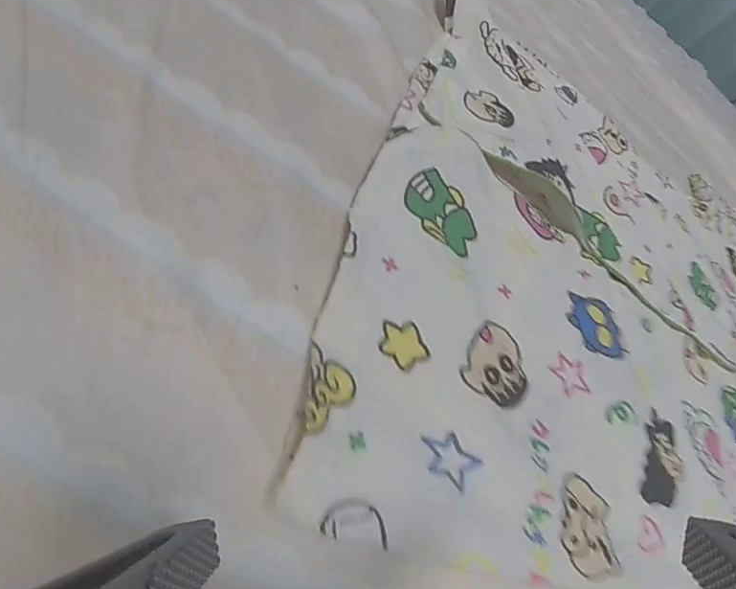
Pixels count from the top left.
d(point 360,241, point 701,436) (mm): 259
depth of point 210,124 (mm): 215
3D dist point 644,294 to point 692,280 (mm): 110
point 586,543 compared to point 594,262, nearer: point 586,543
distance camera to point 692,280 (mm): 384
